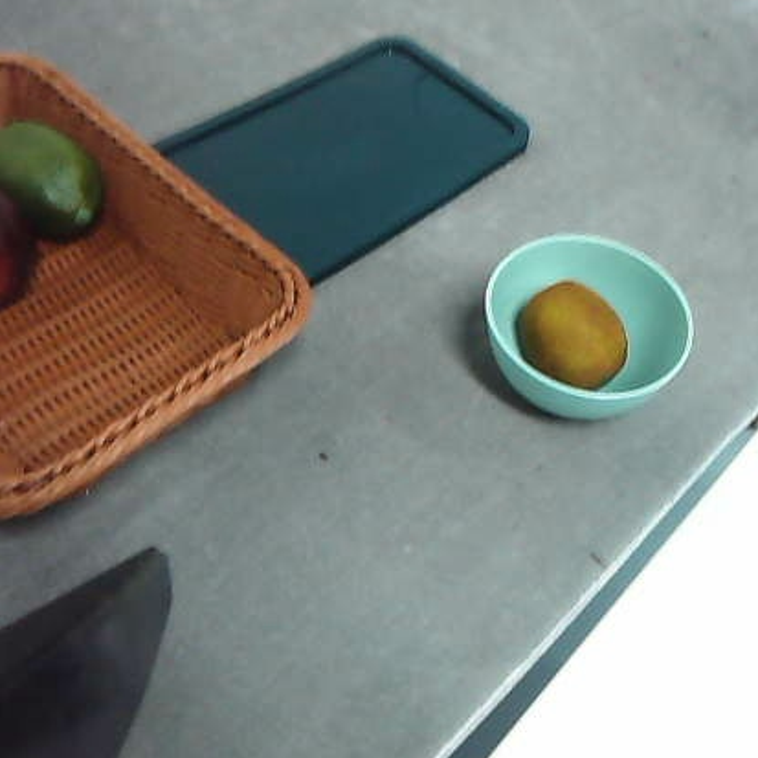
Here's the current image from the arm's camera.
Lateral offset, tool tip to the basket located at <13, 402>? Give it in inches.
10 in to the left, approximately.

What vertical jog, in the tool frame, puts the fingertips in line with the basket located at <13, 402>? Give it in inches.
Shift 4 in down.

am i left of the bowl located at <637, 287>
Yes

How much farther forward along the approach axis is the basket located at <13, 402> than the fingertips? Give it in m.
The basket located at <13, 402>: 0.30 m.

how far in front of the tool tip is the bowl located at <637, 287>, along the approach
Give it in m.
Around 0.39 m to go.

